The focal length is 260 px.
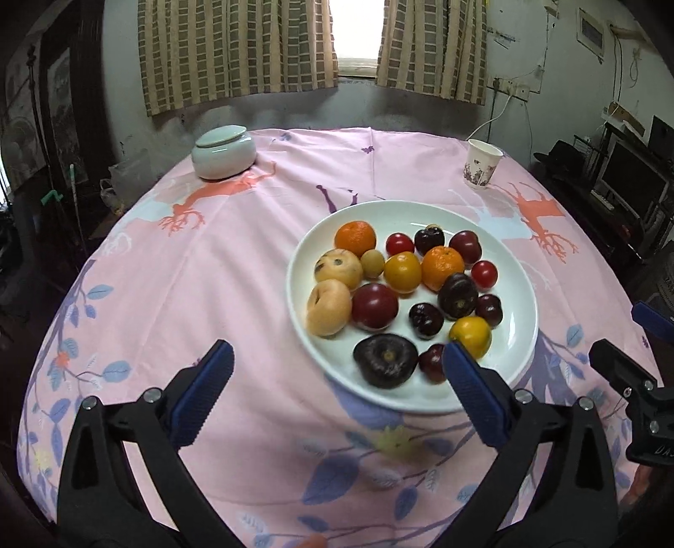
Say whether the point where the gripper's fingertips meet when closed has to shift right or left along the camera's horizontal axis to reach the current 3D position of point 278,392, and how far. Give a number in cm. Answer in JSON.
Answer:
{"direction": "left", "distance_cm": 4.6}

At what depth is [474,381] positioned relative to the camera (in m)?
0.08

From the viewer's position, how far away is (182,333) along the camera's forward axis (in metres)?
0.22

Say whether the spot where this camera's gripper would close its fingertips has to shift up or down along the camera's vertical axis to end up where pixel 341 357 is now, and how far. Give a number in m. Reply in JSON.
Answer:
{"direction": "down", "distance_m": 0.038}

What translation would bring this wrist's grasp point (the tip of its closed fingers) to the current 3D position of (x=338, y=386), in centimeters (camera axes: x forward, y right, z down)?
(6.2, 0.1, 6.0)

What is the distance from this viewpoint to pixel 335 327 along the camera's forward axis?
0.658ft

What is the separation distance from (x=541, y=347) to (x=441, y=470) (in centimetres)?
16.7

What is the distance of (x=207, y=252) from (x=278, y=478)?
10.50 inches

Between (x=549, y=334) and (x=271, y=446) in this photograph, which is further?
(x=549, y=334)

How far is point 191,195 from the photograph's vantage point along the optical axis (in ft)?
1.35

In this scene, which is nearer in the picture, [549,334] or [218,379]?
[218,379]

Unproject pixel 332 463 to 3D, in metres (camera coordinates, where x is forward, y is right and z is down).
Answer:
(0.147, -0.003, 0.140)

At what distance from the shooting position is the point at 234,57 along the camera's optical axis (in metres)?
0.71

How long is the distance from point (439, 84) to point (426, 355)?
97.5 cm

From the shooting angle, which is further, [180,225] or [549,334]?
[180,225]

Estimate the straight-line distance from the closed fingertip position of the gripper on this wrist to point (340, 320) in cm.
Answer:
7.0

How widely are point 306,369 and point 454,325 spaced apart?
12.6 cm

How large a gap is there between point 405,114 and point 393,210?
91.3cm

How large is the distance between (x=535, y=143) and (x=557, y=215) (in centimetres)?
99.9

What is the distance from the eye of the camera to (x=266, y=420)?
0.17 metres

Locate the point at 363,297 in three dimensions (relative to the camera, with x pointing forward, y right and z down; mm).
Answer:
(207, 21, 24)

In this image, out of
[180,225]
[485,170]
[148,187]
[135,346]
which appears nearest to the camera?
[135,346]

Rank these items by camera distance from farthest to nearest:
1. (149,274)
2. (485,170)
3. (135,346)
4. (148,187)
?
(148,187)
(485,170)
(149,274)
(135,346)

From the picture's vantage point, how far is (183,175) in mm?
465

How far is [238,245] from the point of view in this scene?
0.31 m

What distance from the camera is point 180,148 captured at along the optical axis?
3.428ft

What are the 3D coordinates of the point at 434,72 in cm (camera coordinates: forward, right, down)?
(70.3, 35.7, -71.7)
